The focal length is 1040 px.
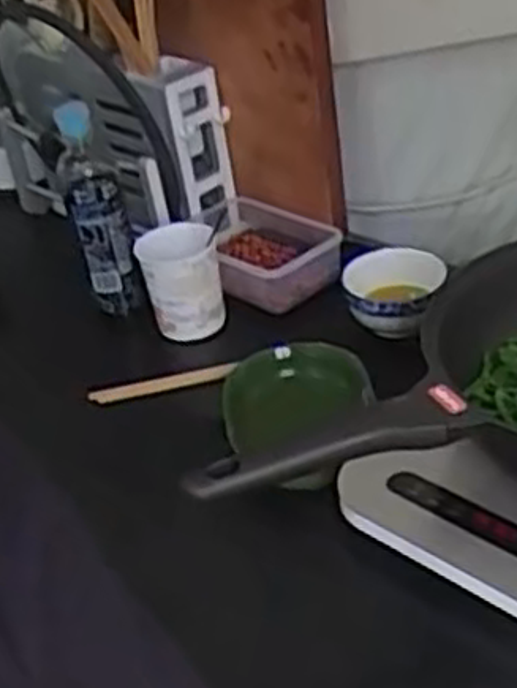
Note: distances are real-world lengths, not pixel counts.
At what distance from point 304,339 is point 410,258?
143 millimetres

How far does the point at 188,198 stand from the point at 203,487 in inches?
22.64

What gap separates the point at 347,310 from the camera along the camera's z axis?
1.047 metres

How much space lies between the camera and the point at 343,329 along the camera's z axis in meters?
1.045

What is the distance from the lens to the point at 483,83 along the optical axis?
1.015 m

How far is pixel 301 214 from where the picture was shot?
1.174 m

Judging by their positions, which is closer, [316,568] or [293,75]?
[316,568]

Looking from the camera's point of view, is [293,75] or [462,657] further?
[293,75]

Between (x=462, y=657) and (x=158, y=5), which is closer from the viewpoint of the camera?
(x=462, y=657)

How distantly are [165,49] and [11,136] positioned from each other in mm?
259

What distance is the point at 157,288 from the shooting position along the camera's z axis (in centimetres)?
106.9

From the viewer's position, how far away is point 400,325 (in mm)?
1025

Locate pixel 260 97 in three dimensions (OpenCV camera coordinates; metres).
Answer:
(0.004, -0.260, 1.116)

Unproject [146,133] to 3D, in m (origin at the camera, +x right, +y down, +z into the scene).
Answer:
(-0.117, -0.224, 1.137)

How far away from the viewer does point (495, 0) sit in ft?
3.151

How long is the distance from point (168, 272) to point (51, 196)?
0.352 metres

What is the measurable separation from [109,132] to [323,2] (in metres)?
0.295

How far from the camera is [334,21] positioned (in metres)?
1.057

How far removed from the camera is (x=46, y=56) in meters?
1.238

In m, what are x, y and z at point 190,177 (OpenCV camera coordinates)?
(-0.073, -0.183, 1.173)

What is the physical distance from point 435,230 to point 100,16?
1.373 feet
